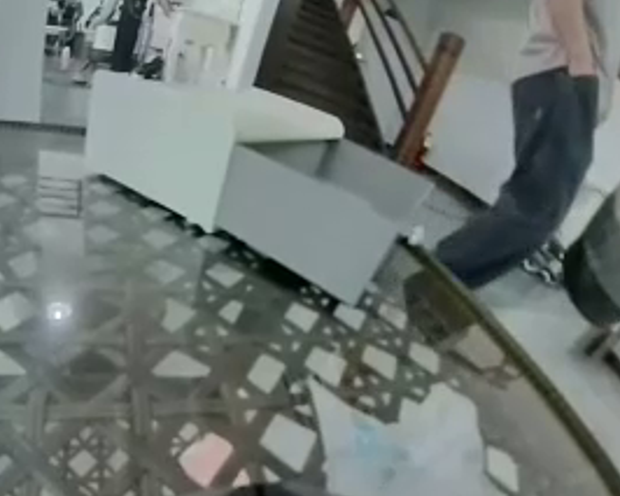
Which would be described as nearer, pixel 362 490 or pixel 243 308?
pixel 362 490

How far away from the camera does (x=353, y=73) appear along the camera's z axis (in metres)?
3.661

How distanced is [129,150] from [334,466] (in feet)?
0.870

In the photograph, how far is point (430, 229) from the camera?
222.9 cm

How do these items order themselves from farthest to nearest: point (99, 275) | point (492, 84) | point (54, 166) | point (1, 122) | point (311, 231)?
point (492, 84), point (1, 122), point (54, 166), point (311, 231), point (99, 275)

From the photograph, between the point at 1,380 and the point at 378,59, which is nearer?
the point at 1,380

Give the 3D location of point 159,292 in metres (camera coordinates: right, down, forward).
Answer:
(-0.089, 0.025, 0.196)

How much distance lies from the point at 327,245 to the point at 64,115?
2179 millimetres

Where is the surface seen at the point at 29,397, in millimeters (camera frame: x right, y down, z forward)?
(-113, 57, 105)

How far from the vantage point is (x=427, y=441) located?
0.173 metres

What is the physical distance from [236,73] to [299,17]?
1677 mm

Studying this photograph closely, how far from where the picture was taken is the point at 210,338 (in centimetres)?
18.0

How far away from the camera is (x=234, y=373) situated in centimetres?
16.4

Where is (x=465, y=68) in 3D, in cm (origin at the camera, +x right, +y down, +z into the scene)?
(184.4, -213.4, 403.3)

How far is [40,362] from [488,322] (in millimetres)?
343

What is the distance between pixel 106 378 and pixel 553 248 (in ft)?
9.987

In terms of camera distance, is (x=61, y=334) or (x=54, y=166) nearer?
(x=61, y=334)

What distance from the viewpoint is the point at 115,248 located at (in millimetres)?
216

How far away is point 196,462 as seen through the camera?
0.378 ft

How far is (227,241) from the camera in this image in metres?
0.278

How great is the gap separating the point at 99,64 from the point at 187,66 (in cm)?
164.8

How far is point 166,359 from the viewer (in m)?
0.155

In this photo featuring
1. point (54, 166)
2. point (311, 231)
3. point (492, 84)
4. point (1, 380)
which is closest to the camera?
point (1, 380)
